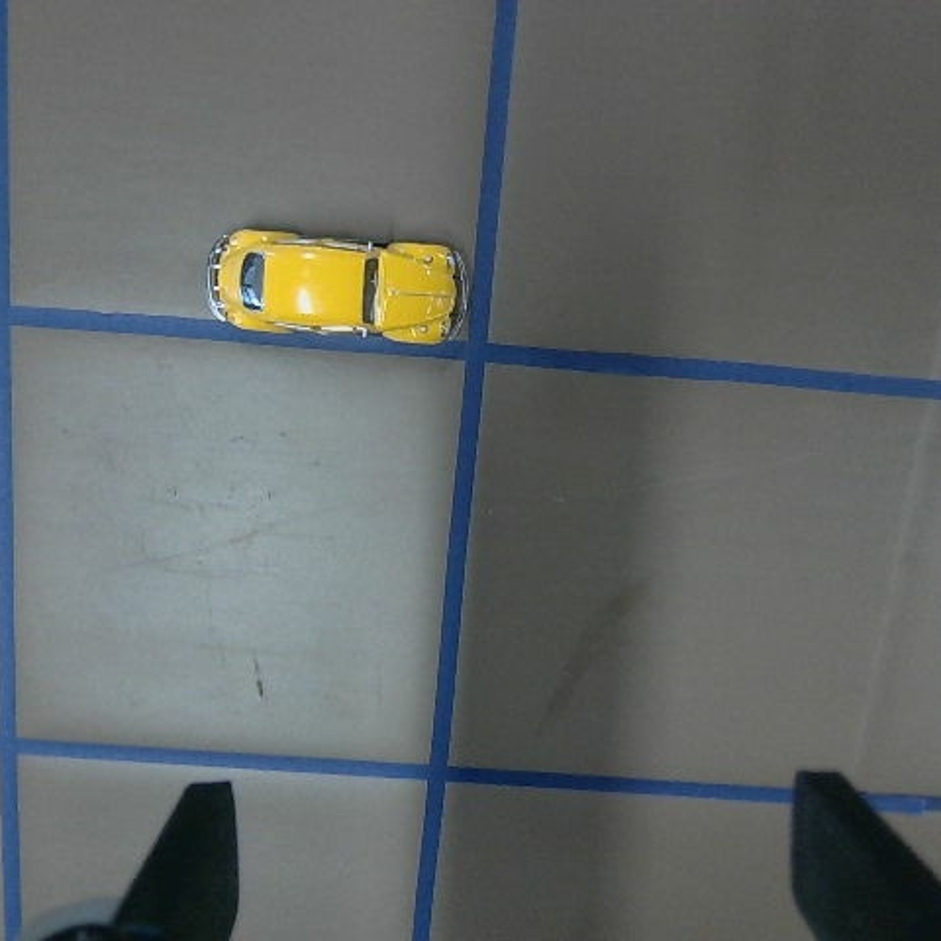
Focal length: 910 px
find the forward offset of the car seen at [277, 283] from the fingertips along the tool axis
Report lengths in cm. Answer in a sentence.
The forward offset of the car seen at [277, 283] from the gripper's fingertips along the tool axis is 27.3 cm.

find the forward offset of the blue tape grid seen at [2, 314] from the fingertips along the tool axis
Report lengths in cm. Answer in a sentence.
The forward offset of the blue tape grid seen at [2, 314] from the gripper's fingertips along the tool axis is 31.3 cm.

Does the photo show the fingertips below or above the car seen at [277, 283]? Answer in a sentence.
In the photo, the fingertips are below the car seen at [277, 283].

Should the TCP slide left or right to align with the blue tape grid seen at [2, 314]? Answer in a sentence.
With respect to the fingers, the blue tape grid seen at [2, 314] is located on the left.

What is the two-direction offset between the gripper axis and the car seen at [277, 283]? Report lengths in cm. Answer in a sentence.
The in-plane displacement from the gripper axis to the car seen at [277, 283] amounts to 8.8 cm left and 11.5 cm up.

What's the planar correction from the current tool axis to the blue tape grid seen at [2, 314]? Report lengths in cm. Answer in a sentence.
The sideways and vertical offset from the gripper's axis to the blue tape grid seen at [2, 314] is 23.5 cm left and 10.4 cm up.

